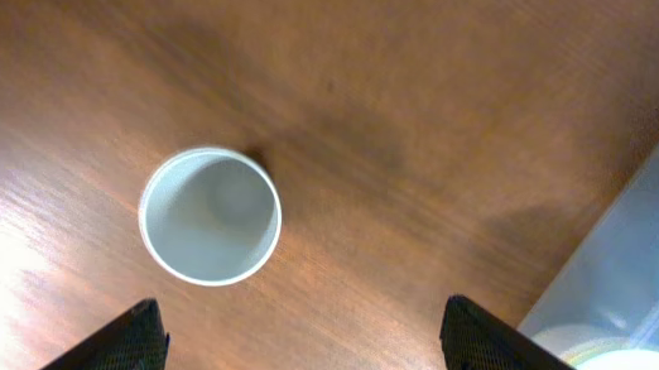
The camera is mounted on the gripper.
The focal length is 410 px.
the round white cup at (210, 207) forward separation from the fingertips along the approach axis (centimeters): 19.4
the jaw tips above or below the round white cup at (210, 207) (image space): below
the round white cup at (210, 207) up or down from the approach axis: down
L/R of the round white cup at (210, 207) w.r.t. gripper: left
